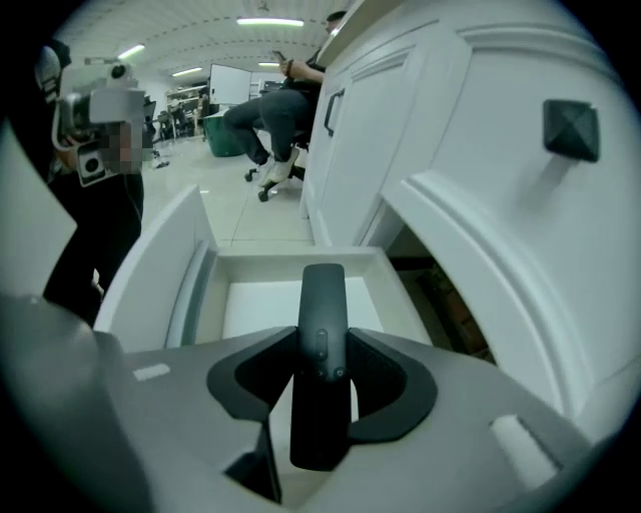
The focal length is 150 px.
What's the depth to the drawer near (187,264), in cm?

11 cm

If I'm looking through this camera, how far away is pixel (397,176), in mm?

144 mm

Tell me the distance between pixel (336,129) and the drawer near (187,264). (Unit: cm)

41 cm

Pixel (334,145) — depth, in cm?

33 cm

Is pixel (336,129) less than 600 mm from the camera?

Yes

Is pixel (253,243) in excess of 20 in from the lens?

Yes

